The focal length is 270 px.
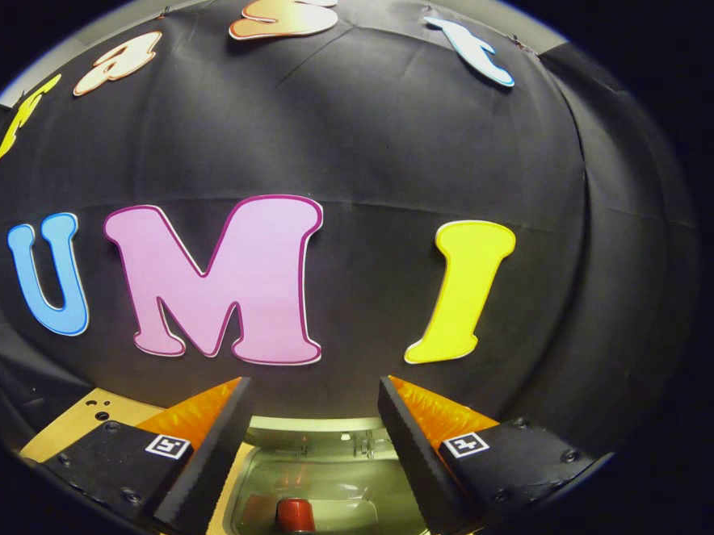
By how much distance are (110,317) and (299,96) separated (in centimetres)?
53.0

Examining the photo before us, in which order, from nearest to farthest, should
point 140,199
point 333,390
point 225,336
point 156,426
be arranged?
point 156,426 → point 140,199 → point 225,336 → point 333,390

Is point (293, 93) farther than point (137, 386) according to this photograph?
No

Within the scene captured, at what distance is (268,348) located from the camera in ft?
1.217

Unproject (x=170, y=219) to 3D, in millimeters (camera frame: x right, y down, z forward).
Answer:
(-253, -79, 284)

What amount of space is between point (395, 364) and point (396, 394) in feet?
1.073

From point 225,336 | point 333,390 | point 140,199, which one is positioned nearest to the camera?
point 140,199

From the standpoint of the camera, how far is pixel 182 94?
232mm

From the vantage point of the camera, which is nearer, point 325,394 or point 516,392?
point 325,394

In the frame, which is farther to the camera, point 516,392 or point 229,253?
point 516,392

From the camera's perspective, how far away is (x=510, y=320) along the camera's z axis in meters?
0.445

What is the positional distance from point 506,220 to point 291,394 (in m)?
0.514

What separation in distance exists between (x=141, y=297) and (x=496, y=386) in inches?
30.75

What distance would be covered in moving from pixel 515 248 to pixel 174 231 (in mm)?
540

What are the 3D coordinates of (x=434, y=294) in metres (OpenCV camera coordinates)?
(0.122, 0.047, 0.389)

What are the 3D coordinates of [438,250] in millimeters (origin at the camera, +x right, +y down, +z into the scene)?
(121, -28, 366)

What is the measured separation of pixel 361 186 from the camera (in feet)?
1.058

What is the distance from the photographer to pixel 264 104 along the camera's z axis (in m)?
0.268

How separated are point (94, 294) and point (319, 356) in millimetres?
435

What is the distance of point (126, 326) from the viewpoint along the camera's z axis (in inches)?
12.35

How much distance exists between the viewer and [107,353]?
0.325m

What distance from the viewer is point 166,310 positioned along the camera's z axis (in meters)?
0.322

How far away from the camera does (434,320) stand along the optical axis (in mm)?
404
